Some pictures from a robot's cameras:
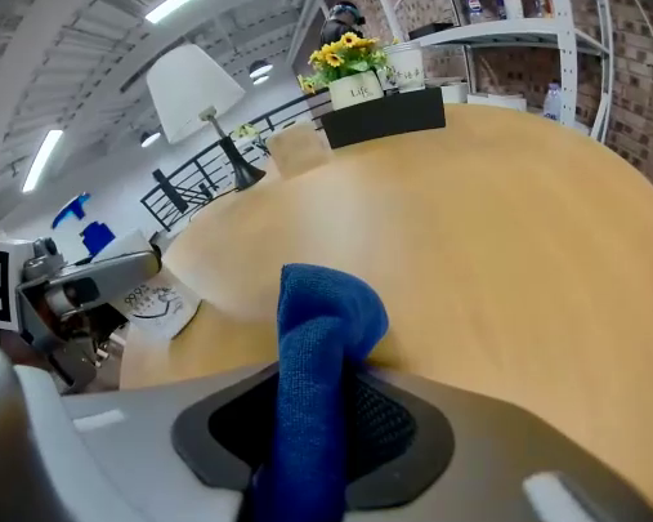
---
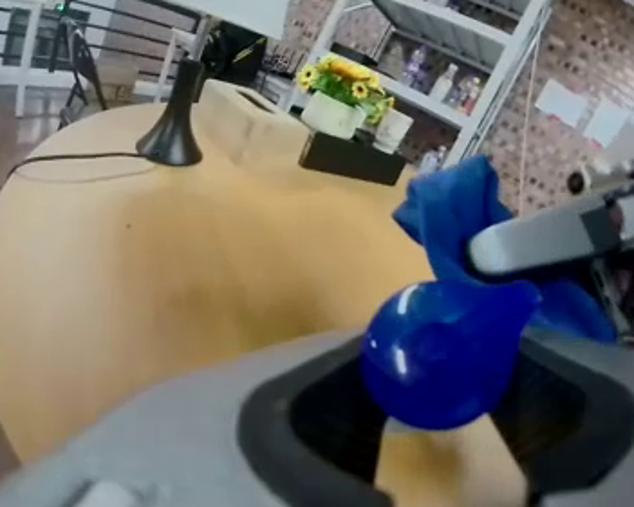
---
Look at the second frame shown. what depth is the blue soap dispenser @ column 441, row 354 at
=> 70 mm
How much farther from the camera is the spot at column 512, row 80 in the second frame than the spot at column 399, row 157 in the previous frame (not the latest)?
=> 812 mm
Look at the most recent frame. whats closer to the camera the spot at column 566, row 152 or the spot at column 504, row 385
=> the spot at column 504, row 385
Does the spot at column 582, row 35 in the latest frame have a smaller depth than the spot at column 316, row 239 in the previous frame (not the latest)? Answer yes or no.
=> no
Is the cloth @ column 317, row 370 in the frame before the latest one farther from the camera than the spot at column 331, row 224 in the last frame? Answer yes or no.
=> no
